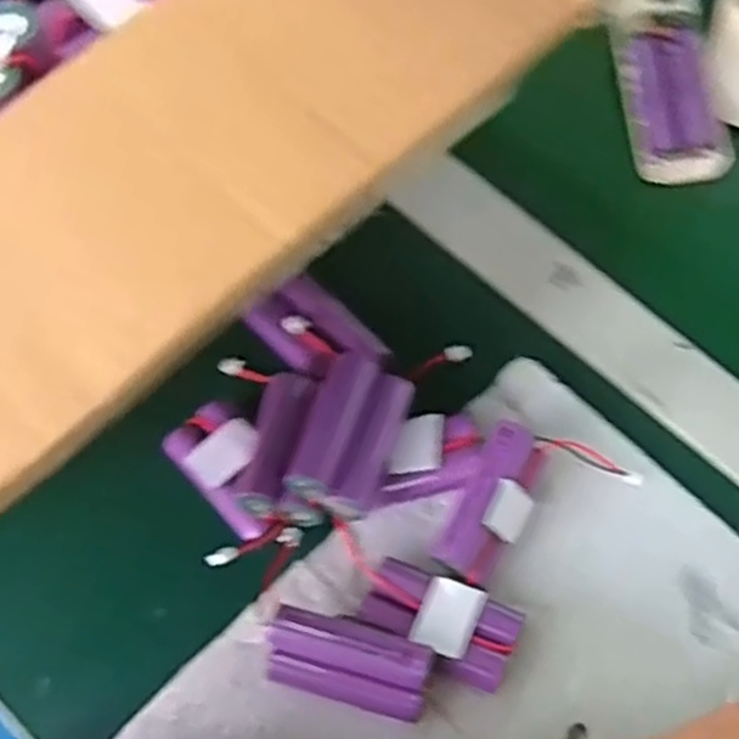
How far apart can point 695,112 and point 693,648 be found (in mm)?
274

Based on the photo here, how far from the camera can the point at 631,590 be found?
36.4 centimetres

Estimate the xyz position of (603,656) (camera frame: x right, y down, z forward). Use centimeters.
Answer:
(10.0, 12.2, 35.4)

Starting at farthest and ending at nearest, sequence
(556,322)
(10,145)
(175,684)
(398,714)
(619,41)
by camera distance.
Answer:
(619,41) → (556,322) → (175,684) → (398,714) → (10,145)

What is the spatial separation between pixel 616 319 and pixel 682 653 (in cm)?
16.7

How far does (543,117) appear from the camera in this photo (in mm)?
497

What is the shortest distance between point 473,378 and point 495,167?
12.8 cm

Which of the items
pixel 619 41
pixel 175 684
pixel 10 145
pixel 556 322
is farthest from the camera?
pixel 619 41

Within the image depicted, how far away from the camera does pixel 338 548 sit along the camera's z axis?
38.7 cm

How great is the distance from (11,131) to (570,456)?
0.779ft

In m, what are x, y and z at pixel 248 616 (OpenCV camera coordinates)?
(-0.051, 0.107, 0.377)

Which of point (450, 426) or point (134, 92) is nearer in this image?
point (134, 92)

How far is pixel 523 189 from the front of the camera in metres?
0.504

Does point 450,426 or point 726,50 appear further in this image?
point 726,50

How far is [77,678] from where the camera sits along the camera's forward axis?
15.28 inches

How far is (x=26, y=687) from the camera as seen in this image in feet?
1.263

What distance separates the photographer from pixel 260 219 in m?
0.278

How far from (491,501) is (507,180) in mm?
213

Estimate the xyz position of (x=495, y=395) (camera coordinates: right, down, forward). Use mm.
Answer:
(60, 14, 417)

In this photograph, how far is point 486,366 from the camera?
17.29 inches

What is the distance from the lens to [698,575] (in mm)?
364

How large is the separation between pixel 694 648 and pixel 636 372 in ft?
0.447
